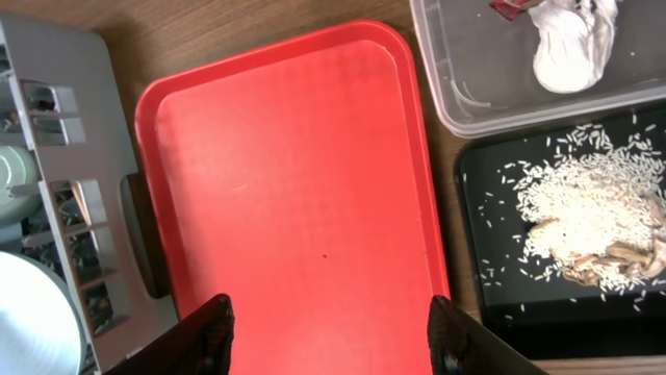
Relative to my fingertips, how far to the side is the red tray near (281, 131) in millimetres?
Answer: 50 mm left.
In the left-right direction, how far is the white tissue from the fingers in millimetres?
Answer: 170 mm right.
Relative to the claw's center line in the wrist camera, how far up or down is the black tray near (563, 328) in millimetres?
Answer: 164 mm down.
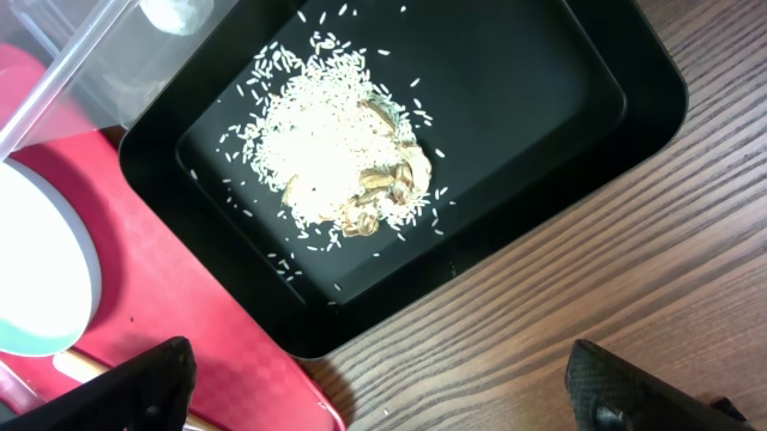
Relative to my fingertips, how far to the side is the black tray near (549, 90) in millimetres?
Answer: 95 mm right.
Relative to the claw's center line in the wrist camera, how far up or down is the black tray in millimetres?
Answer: 44 mm up.
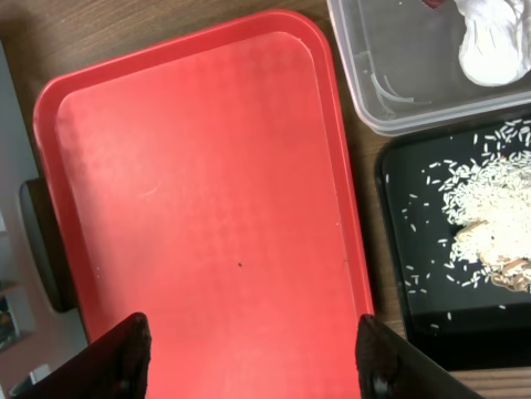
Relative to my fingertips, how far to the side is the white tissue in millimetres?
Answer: 162 mm right.
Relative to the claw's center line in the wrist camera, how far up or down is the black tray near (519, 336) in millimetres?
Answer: 149 mm down.
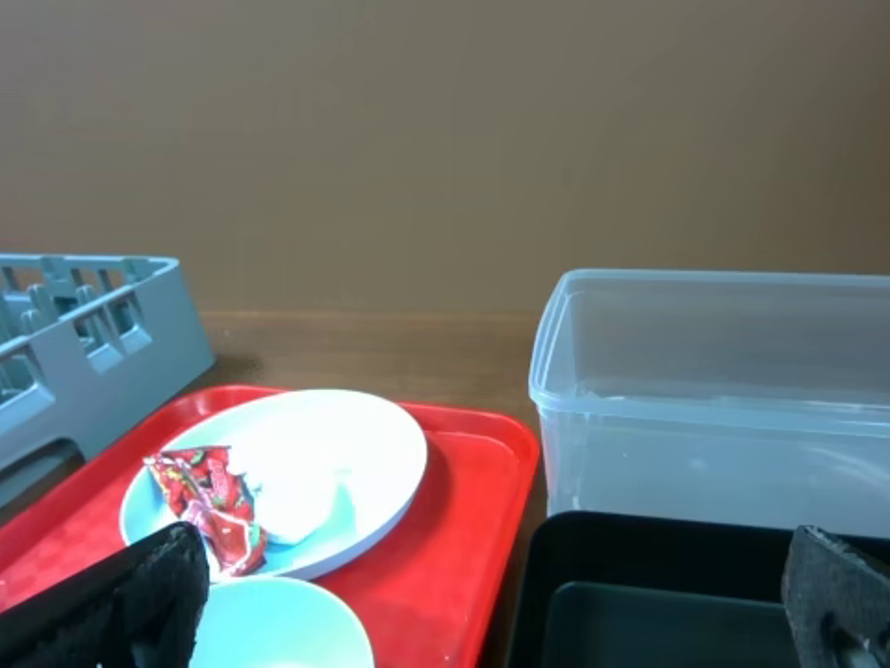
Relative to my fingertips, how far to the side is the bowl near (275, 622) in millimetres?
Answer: 97 mm left.
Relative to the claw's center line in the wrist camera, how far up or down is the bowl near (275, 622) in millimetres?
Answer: 153 mm down.
